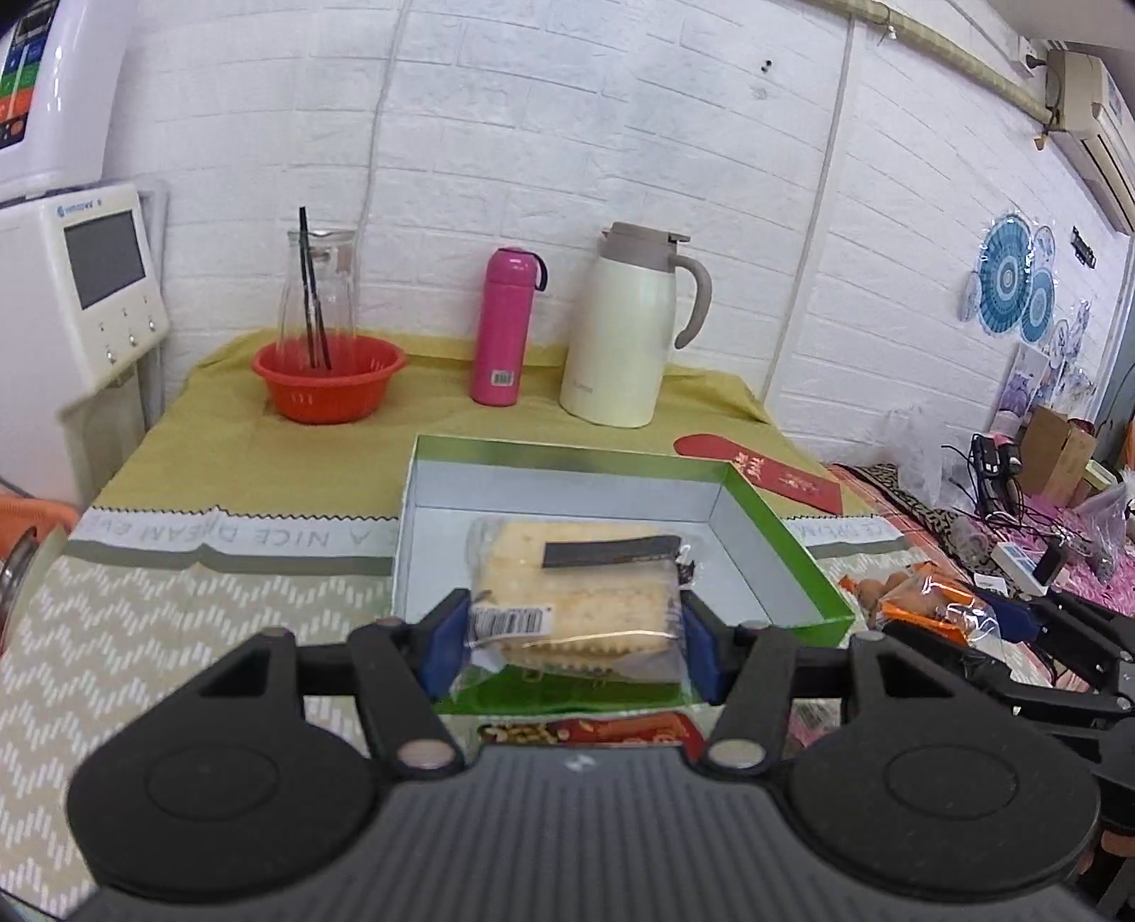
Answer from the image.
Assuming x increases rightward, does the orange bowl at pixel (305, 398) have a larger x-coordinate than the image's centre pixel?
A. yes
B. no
B

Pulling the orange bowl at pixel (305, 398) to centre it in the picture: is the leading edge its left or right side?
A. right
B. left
A

